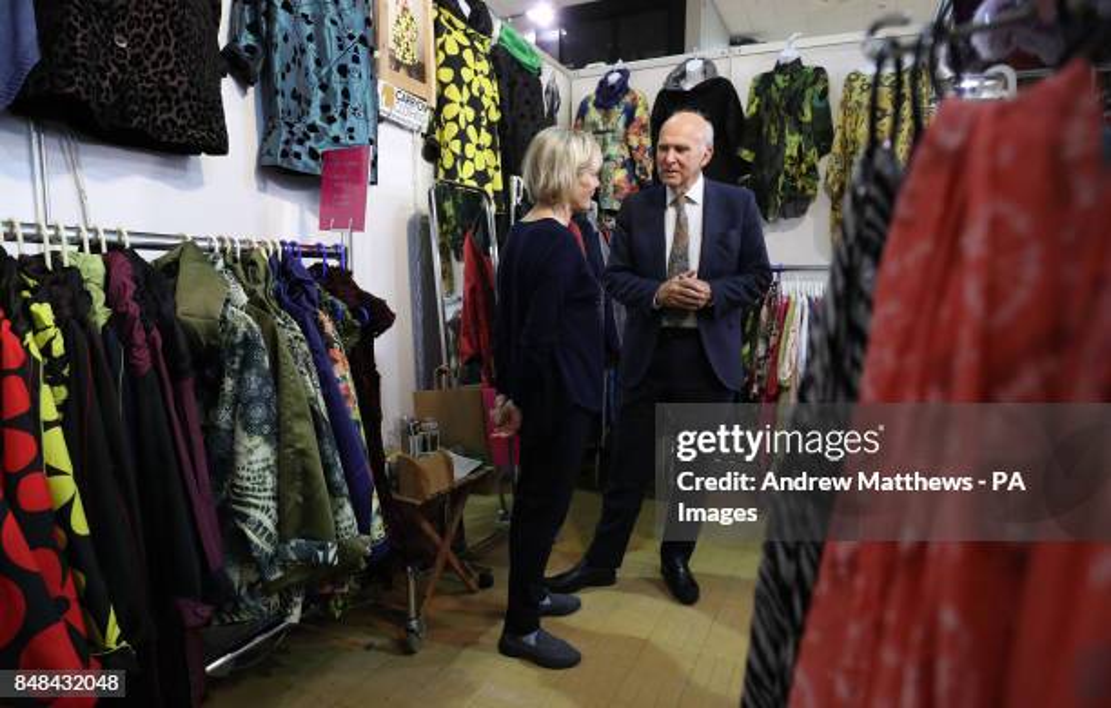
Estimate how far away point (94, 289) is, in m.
1.216
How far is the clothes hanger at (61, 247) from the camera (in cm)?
122.4
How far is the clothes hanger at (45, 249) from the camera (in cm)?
121.1
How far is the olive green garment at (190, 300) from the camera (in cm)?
138.5
